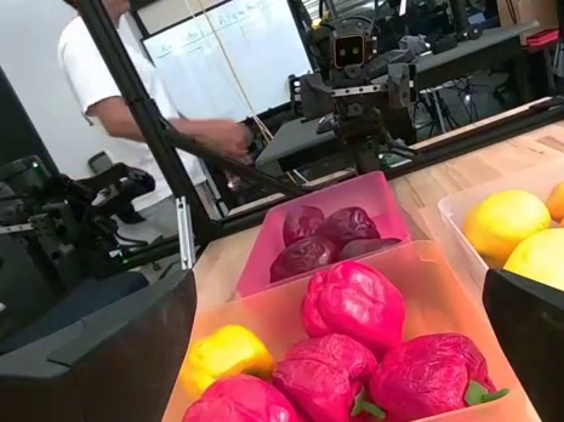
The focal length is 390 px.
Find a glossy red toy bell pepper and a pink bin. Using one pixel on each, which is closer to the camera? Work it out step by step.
Glossy red toy bell pepper: at (325, 368), depth ≈ 26.5 cm
Pink bin: at (366, 193), depth ≈ 57.6 cm
Compare the depths: 26.5 < 57.6
Closer: glossy red toy bell pepper
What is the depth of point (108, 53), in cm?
68.1
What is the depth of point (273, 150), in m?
1.159
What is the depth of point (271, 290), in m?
0.380
